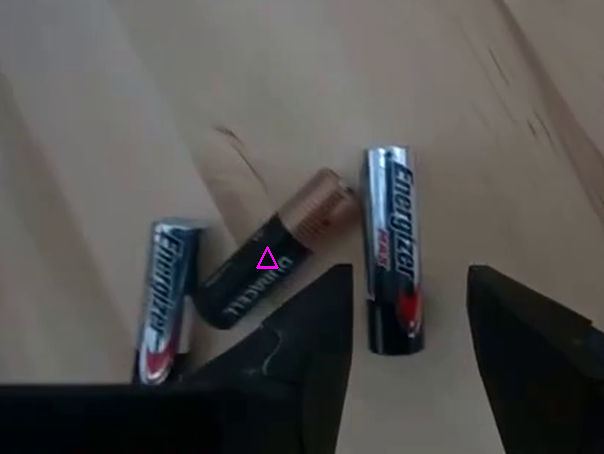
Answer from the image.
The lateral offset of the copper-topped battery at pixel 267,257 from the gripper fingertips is 0.035 m to the left.
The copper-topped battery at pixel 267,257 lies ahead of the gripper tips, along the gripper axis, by 0.009 m.
